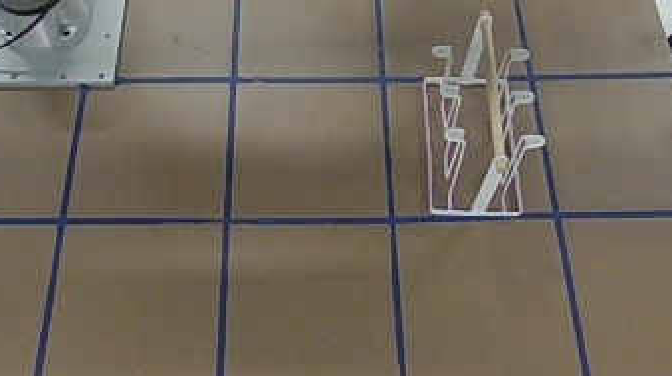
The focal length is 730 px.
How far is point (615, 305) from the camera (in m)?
0.999
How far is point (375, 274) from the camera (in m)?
1.023
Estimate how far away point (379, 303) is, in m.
1.001
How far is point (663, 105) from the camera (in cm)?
114.8
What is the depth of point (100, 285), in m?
1.017
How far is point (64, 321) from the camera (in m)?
0.993
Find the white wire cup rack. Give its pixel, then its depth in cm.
(476, 147), 111.5 cm
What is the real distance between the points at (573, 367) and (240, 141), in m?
0.562
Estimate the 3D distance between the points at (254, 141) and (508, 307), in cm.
43.8
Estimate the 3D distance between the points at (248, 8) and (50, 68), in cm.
34.0
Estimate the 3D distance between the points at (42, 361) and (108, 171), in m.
0.281
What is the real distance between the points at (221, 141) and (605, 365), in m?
0.619
